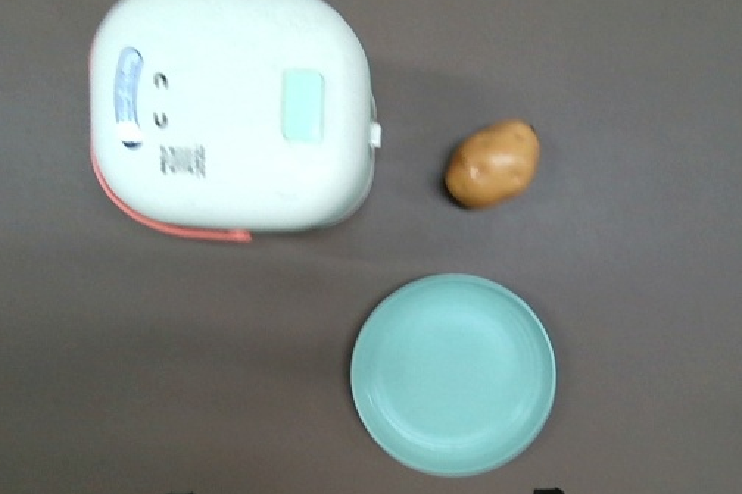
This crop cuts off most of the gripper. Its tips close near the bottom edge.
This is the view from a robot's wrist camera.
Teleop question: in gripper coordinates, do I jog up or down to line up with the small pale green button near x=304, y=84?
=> up
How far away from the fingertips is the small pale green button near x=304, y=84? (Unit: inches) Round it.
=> 11 in
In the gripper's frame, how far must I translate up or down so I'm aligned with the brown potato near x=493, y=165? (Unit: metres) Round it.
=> 0.12 m up
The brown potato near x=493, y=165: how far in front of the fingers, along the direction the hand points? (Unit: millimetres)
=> 361 mm
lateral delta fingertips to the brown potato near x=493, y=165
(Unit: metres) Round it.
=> 0.08 m right
